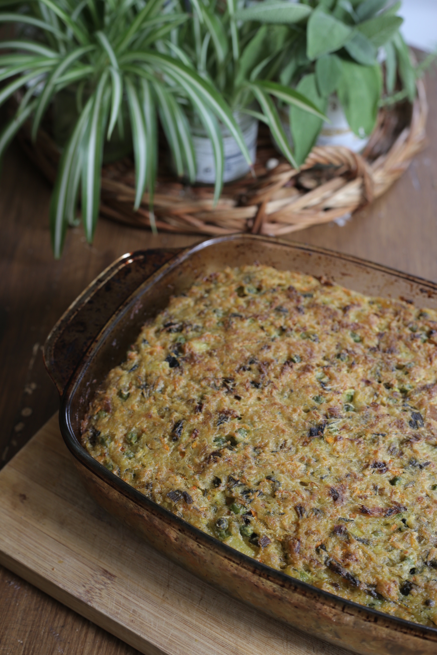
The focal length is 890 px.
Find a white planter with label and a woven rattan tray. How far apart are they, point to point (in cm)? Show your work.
White planter with label: at (332, 128), depth ≈ 93.5 cm
Woven rattan tray: at (268, 188), depth ≈ 89.0 cm
Offset in the image plane ≈ 9.9 cm
Depth offset = 93.5 - 89.0 = 4.5 cm
Distance = sqrt(offset in the image plane^2 + depth offset^2) = sqrt(9.9^2 + 4.5^2) = 10.9 cm
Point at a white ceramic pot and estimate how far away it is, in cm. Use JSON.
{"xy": [229, 151], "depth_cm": 90.9}
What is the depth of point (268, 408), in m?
0.69
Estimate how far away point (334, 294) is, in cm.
76.1
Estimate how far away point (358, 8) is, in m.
0.88
